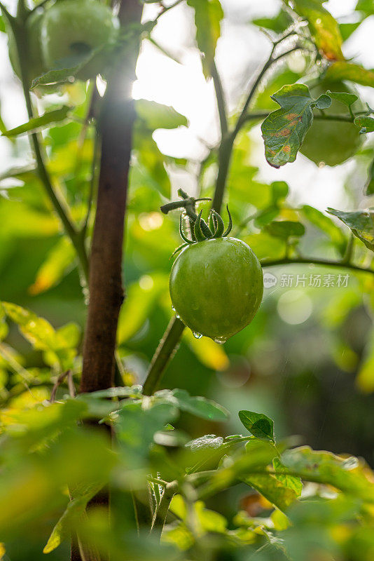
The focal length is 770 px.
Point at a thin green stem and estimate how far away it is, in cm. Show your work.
Position in the image: (38, 153)
Opposite edges: (19, 3), (85, 279)
Span in the image = sqrt((85 - 19)**2 + (279 - 3)**2) = 284 px
Physical span ~ 20.7 cm
Distance = focal length * physical span / span in the image = 770 * 20.7 / 284 = 56.1 cm
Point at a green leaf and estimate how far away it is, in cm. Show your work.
Position in the image: (288, 124)
Opposite edges: (273, 166), (302, 84)
Span in the image = sqrt((302 - 273)**2 + (166 - 84)**2) = 87 px
Physical span ~ 4.8 cm
Distance = focal length * physical span / span in the image = 770 * 4.8 / 87 = 42.5 cm
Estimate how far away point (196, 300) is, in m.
0.45
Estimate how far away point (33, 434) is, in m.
0.32
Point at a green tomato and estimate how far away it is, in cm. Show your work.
Position in the image: (216, 287)
Opposite edges: (210, 336), (223, 238)
Span in the image = sqrt((223 - 210)**2 + (336 - 238)**2) = 99 px
Physical span ~ 5.8 cm
Distance = focal length * physical span / span in the image = 770 * 5.8 / 99 = 45.1 cm
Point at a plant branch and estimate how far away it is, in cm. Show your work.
Position in the image: (216, 206)
Opposite edges: (149, 394), (275, 43)
Span in the image = sqrt((275 - 149)**2 + (394 - 43)**2) = 373 px
Physical span ~ 25.2 cm
Distance = focal length * physical span / span in the image = 770 * 25.2 / 373 = 52.0 cm
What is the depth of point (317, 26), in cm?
49.2
